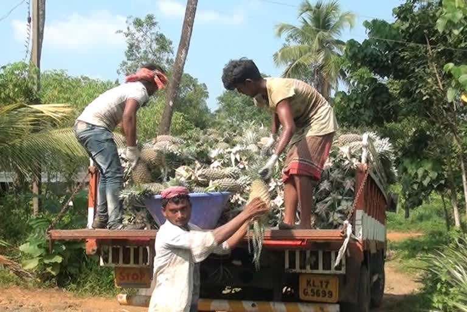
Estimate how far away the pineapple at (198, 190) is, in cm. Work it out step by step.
Opposite edges: (189, 189), (205, 189)
Actual span ≈ 12.0 cm
Apparent span = 205 - 189 = 16 px
Focal length ≈ 700 px
Depth = focal length × actual span / apparent span = 700 × 12.0 / 16 = 525.0 cm
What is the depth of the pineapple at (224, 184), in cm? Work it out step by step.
Opposite edges: (211, 183), (240, 186)
Actual span ≈ 22.3 cm
Apparent span = √((240 - 211)² + (186 - 183)²) = 29 px
Depth = focal length × actual span / apparent span = 700 × 22.3 / 29 = 538.3 cm
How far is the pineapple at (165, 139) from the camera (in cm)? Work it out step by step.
Opposite edges: (155, 138), (178, 139)
Actual span ≈ 21.9 cm
Apparent span = √((178 - 155)² + (139 - 138)²) = 23 px
Depth = focal length × actual span / apparent span = 700 × 21.9 / 23 = 666.5 cm
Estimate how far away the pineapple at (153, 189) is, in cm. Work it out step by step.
Opposite edges: (142, 187), (166, 187)
Actual span ≈ 17.8 cm
Apparent span = 166 - 142 = 24 px
Depth = focal length × actual span / apparent span = 700 × 17.8 / 24 = 519.2 cm
